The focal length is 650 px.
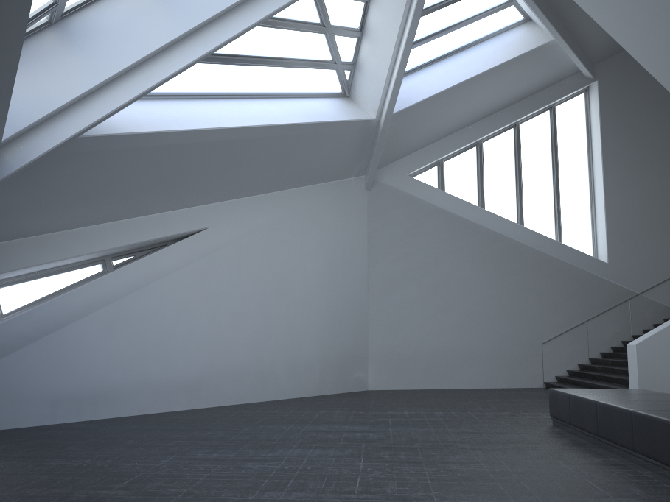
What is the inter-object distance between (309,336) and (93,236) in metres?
6.09

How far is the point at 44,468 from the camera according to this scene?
676 cm

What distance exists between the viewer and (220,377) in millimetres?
13375

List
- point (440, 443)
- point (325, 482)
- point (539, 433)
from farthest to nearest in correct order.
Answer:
point (539, 433) → point (440, 443) → point (325, 482)

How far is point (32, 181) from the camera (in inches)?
392

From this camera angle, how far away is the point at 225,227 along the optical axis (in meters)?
13.9

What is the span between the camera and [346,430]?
9.69 metres

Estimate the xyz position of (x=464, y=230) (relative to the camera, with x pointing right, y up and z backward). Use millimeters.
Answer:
(3783, 591, -19009)

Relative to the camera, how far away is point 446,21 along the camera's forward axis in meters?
17.1

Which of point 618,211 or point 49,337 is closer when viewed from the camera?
point 49,337

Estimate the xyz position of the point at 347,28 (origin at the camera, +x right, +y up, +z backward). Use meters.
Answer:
(0.29, 5.14, -15.05)

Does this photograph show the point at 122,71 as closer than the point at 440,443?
No

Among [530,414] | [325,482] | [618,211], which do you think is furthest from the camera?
[618,211]

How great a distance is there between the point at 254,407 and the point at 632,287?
12891 millimetres

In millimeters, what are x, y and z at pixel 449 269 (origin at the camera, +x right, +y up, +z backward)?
(3285, -540, -18754)

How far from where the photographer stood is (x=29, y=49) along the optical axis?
9093 mm

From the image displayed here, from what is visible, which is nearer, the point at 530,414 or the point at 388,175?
the point at 530,414

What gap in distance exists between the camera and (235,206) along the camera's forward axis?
47.1 ft

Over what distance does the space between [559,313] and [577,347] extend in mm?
1140

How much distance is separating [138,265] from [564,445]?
7866 millimetres

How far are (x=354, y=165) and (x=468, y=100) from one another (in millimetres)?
3871

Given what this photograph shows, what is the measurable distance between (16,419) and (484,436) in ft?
22.7

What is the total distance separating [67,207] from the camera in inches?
428
